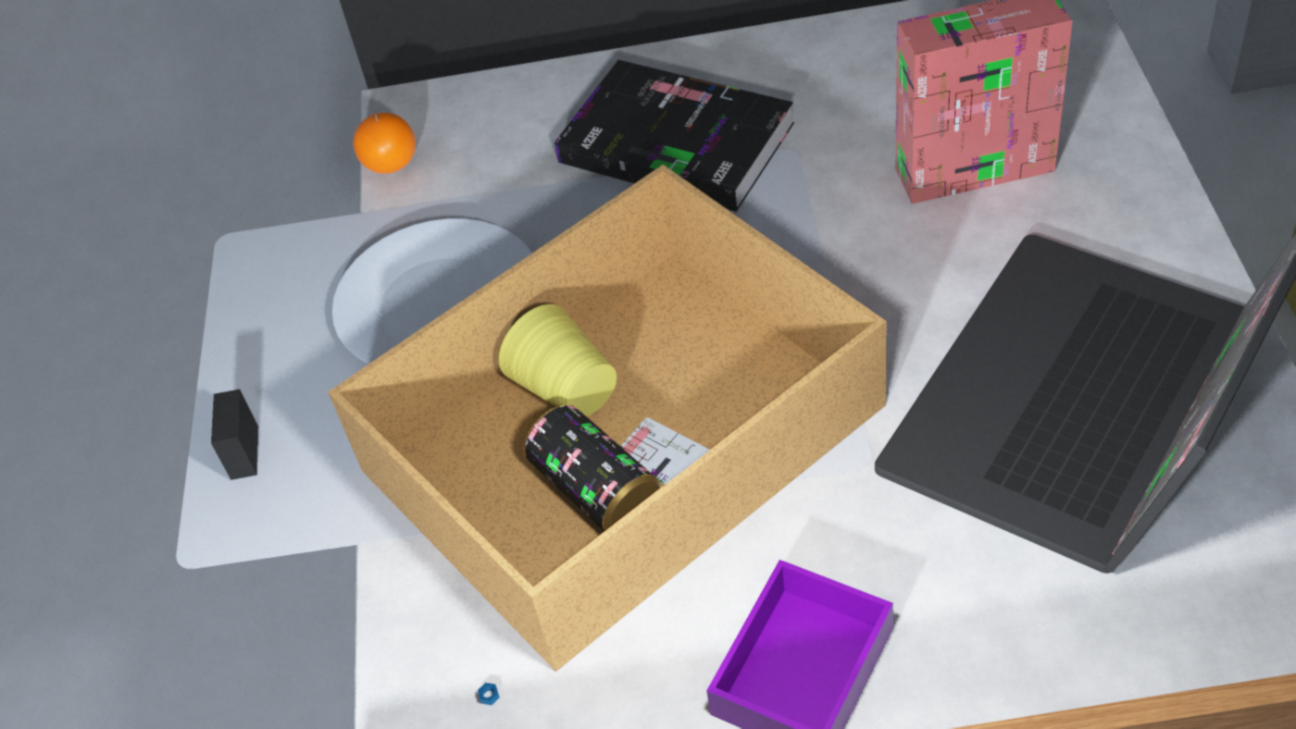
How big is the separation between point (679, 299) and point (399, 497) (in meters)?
0.356

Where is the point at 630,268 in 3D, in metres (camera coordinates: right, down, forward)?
(-0.017, -0.097, 1.566)

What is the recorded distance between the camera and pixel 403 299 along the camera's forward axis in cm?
160.3

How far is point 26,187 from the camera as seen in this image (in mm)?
3207

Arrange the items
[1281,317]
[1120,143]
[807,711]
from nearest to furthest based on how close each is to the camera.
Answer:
[807,711]
[1120,143]
[1281,317]

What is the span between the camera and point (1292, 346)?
2566 millimetres

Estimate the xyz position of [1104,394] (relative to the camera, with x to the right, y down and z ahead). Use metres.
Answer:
(0.419, 0.028, 1.412)

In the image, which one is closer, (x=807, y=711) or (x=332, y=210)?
(x=807, y=711)

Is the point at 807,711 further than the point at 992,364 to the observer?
No

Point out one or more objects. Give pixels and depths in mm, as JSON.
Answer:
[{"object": "laptop", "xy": [1079, 399], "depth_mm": 1411}, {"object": "cup", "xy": [556, 360], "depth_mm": 1427}]

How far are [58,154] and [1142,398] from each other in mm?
2564

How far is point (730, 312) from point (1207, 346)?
45.2 centimetres

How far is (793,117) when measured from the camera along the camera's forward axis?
172.4cm

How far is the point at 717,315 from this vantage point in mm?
1541

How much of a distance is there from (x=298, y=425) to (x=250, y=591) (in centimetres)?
106.3

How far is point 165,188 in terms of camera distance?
10.350ft

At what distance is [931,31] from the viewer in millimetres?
1485

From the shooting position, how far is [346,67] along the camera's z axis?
131.74 inches
